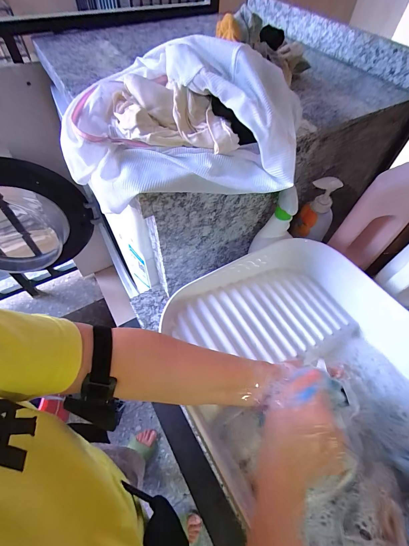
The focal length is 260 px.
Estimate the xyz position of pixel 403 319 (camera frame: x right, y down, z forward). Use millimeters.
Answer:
(336, 78, 445)

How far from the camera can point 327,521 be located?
1.154 ft

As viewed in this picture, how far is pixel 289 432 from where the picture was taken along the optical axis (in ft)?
0.92

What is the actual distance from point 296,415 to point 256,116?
35.8cm

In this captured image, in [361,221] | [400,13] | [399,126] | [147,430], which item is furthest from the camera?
[400,13]

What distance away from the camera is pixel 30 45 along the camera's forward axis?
26.36 inches

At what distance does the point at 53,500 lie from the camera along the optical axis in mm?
240

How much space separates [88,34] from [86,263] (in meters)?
0.92

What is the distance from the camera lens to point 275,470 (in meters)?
0.28

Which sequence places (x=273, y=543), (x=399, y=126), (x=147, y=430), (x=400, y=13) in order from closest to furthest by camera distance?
1. (x=273, y=543)
2. (x=399, y=126)
3. (x=147, y=430)
4. (x=400, y=13)

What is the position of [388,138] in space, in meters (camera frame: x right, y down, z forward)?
(0.426, -0.311, 0.609)

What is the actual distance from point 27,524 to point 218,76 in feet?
1.63

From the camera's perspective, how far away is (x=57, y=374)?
0.24 metres

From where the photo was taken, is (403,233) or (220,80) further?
(403,233)

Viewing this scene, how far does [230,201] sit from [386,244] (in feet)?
1.08

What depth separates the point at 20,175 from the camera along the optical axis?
84.6 centimetres

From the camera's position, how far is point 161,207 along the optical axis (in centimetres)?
39.0

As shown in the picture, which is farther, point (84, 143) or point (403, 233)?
point (403, 233)

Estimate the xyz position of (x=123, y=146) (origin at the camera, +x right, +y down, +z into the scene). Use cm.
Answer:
(-11.7, -18.1, 37.8)

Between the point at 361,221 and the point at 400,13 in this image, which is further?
the point at 400,13

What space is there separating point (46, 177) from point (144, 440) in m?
1.16

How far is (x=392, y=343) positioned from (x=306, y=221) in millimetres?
282

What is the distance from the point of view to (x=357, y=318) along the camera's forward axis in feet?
1.64
